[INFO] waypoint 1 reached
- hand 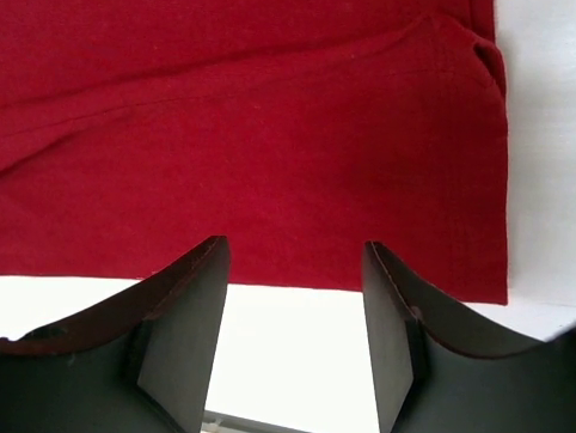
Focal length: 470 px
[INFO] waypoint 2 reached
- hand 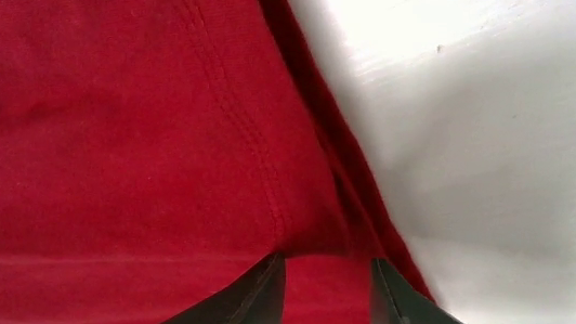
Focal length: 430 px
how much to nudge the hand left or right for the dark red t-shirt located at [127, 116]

From here, 2.6 inches to the left.

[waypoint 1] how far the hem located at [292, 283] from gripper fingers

It measures 4.7 inches.

